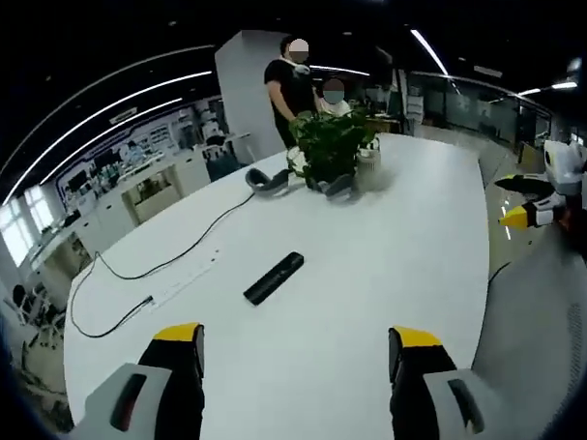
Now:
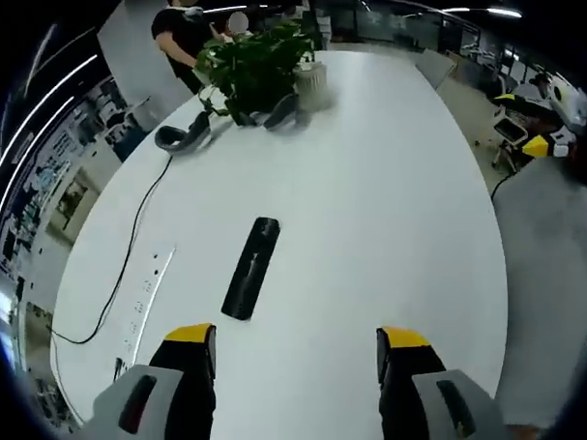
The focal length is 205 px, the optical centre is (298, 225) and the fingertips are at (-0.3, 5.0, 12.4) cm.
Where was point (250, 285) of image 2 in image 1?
[270, 287]
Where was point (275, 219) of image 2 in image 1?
[303, 256]
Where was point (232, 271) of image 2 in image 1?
[262, 275]
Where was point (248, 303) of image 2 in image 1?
[263, 295]
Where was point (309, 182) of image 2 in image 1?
[338, 240]
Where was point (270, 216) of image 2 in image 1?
[301, 253]
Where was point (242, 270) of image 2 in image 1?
[268, 277]
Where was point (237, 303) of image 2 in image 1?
[256, 293]
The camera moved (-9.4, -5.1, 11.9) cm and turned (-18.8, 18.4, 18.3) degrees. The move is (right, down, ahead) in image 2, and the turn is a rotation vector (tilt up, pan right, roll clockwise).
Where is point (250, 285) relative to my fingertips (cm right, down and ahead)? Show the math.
Same point in image 1: (270, 287)
Lens distortion: small
Corrected for the turn = (270, 287) rotated by (18.8, -18.4, -18.3) degrees = (213, 237)
Disparity in y = 237 - 285 = -48 px
Pixels from centre = 237 - 225 = 12 px
Depth = (focal length * move down - pixels from centre * move ahead) / disparity = (205 * (-5.1) - 12 * 11.9) / (-48) = (-1045.5 - 142.8) / (-48) = -1188.3 / (-48) = 24.8 cm
Right of the camera ~ -6.1 cm
Down from the camera ~ 7.6 cm
Offset = (right, down, depth) - fingertips = (-6.1, 7.6, 24.8) - (-0.3, 5.0, 12.4) = (-5.8, 2.6, 12.4) cm
Between the fingers? no
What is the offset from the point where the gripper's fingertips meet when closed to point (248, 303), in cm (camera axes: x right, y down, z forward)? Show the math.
Same point in image 1: (263, 295)
Lens distortion: small
Corrected for the turn = (263, 295) rotated by (18.8, -18.4, -18.3) degrees = (209, 247)
Disparity in y = 247 - 303 = -56 px
Pixels from centre = 247 - 225 = 22 px
Depth = (focal length * move down - pixels from centre * move ahead) / disparity = (205 * (-5.1) - 22 * 11.9) / (-56) = (-1045.5 - 261.8) / (-56) = -1307.3 / (-56) = 23.3 cm
Right of the camera ~ -6.2 cm
Down from the camera ~ 9.5 cm
Offset = (right, down, depth) - fingertips = (-6.2, 9.5, 23.3) - (-0.3, 5.0, 12.4) = (-5.9, 4.5, 10.9) cm
Between the fingers? no
